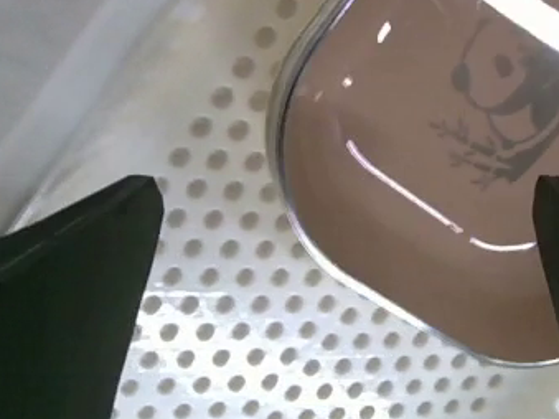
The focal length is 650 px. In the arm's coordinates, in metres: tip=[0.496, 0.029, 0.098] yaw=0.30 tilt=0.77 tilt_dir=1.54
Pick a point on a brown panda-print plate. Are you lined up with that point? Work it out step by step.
Brown panda-print plate: at (553, 17)
Going straight down, the gripper lands at: (304, 148)
Gap right in the image ≈ 0.085 m
Gap up in the image ≈ 0.037 m
Image right, in the arm's axes = (cos(yaw), sin(yaw)) = (cos(0.30), sin(0.30)) = (0.955, 0.296)
Image up, in the arm's axes = (-sin(yaw), cos(yaw)) = (-0.296, 0.955)
Move = gap right × image right + gap up × image up = 0.085 × (0.955, 0.296) + 0.037 × (-0.296, 0.955) = (0.070, 0.060) m
Target = tip + move = (0.496, 0.029) + (0.070, 0.060) = (0.566, 0.089) m
Distance to move = √(0.070² + 0.060²) = 0.092 m
Lined up (within 0.02 m)? 0.092 ≥ 0.02, so no
